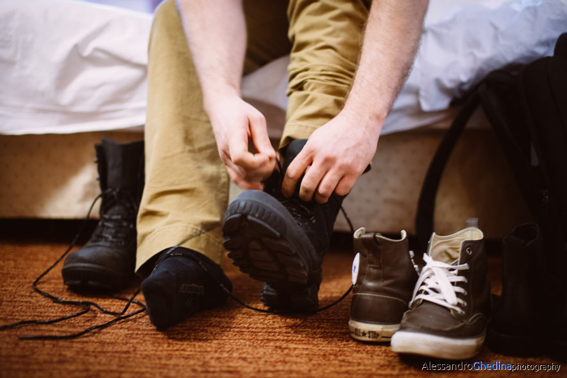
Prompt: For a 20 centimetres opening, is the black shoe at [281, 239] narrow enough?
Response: Yep.

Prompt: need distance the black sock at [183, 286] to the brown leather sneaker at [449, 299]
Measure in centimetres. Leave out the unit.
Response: 31.9

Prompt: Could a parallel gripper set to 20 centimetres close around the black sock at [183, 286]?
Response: Yep.

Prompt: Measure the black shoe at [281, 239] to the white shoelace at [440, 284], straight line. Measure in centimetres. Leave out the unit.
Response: 20.0

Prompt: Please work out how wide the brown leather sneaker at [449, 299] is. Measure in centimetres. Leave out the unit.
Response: 9.0

